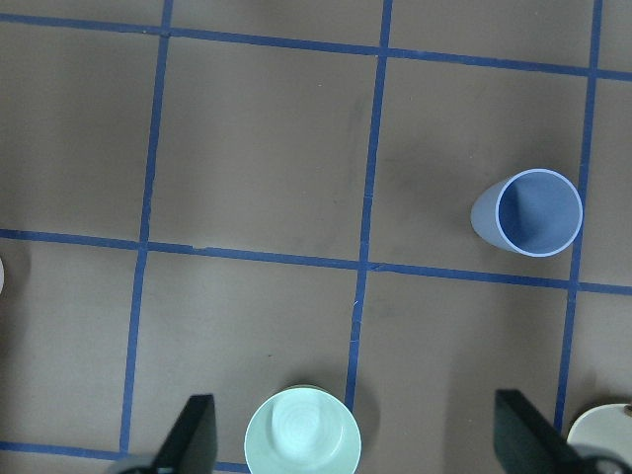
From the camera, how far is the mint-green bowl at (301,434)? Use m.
It's about 0.510 meters away.
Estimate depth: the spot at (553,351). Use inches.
20.1 inches or so.
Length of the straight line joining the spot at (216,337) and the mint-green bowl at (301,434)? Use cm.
It's about 14.5 centimeters.
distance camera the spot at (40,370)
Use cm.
50.7 centimeters from the camera.
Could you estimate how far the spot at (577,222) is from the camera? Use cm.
40.9 centimeters.
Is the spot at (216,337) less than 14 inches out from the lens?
No.
